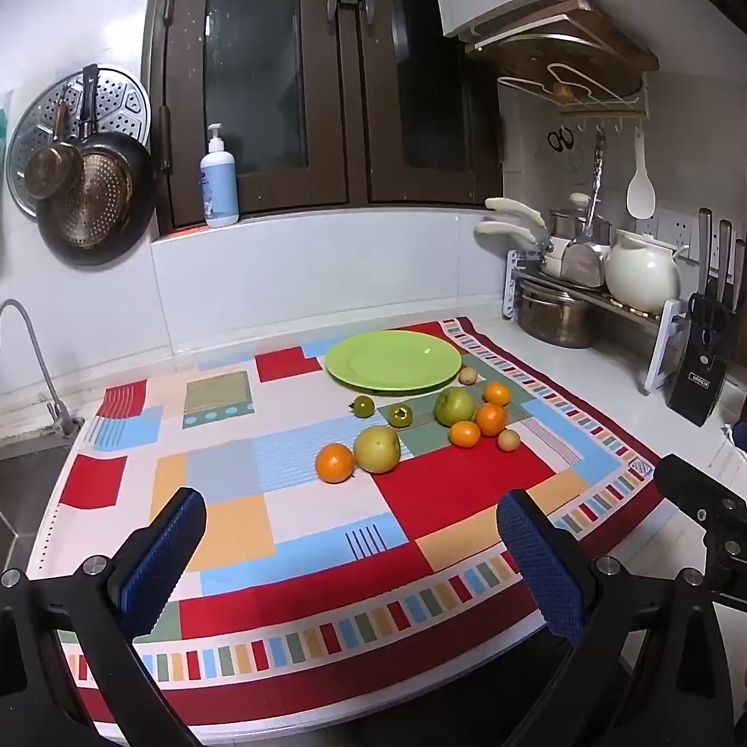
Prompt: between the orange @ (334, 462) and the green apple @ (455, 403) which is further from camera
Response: The green apple.

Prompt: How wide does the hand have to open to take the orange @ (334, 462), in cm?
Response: About 4 cm.

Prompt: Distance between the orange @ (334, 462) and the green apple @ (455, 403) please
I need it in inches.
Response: About 6 in.

